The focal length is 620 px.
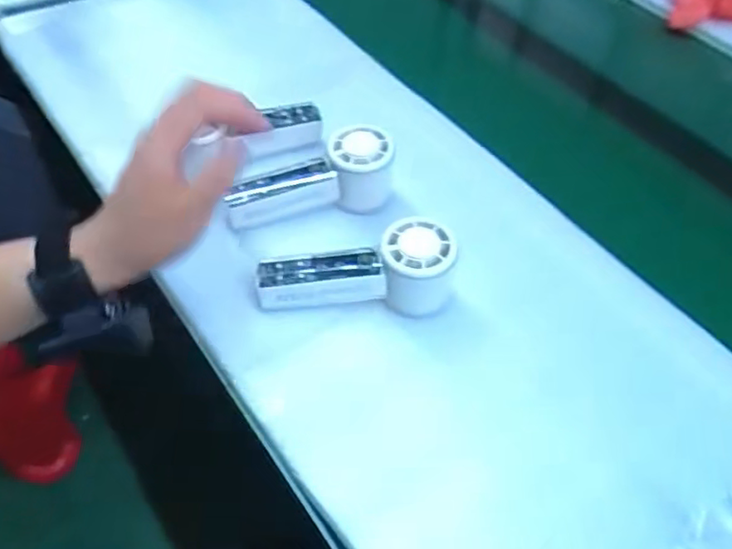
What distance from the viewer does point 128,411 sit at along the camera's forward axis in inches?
47.03

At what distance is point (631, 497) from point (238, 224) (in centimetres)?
36.0

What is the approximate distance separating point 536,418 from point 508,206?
200mm

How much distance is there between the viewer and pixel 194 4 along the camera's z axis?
0.758 meters

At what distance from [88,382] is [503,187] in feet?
3.081

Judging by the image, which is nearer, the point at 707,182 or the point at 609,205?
the point at 707,182

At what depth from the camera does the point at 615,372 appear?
46.9 centimetres

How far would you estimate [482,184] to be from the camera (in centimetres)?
58.5

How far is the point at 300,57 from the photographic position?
715 millimetres

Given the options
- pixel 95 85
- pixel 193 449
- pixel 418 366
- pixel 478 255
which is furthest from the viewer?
pixel 193 449

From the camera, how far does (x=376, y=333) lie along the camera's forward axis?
487mm

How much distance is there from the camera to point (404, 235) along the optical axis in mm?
469

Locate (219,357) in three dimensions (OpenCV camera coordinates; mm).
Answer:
(-108, 61, 460)

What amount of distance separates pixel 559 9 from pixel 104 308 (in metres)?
0.863

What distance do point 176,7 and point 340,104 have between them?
0.833ft

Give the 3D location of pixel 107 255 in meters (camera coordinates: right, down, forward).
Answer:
(-0.168, -0.013, 0.406)

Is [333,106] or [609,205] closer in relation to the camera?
[333,106]

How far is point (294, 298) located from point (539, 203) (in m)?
0.246

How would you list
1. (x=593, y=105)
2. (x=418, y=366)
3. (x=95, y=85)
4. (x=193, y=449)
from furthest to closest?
1. (x=193, y=449)
2. (x=593, y=105)
3. (x=95, y=85)
4. (x=418, y=366)

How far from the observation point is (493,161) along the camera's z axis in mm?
603

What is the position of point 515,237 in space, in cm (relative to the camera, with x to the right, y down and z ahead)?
(13.2, -3.2, 54.8)

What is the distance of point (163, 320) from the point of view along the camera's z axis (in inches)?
45.55

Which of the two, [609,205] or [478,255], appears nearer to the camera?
[478,255]
